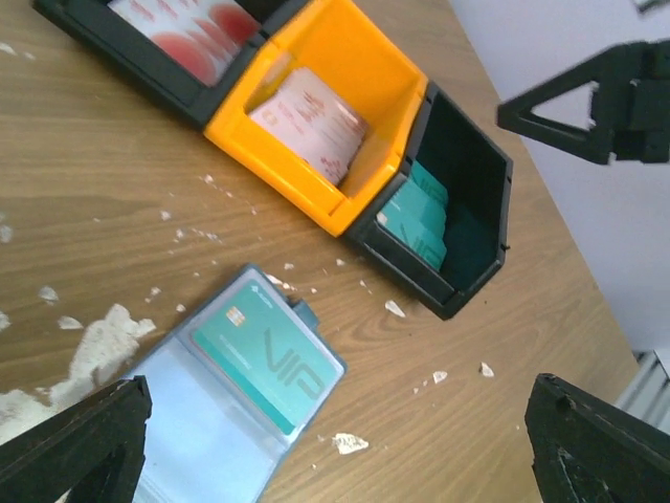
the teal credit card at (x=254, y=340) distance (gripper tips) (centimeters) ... 16.7
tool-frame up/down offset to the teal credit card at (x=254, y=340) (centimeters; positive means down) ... 8.4
